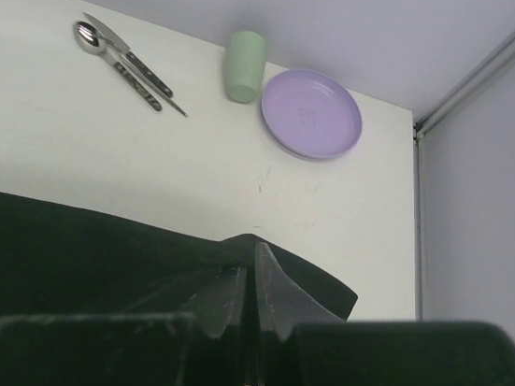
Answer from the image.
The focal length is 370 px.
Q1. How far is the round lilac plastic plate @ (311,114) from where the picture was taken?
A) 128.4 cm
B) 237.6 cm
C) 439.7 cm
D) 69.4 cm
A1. D

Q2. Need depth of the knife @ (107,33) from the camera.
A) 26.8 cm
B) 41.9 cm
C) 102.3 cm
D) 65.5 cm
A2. D

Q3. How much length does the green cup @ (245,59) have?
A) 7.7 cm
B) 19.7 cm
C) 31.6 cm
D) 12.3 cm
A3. D

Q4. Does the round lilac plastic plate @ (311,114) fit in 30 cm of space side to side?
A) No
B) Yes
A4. B

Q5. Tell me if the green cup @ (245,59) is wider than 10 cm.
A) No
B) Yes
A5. A

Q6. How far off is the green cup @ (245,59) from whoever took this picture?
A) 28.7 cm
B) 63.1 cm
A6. B

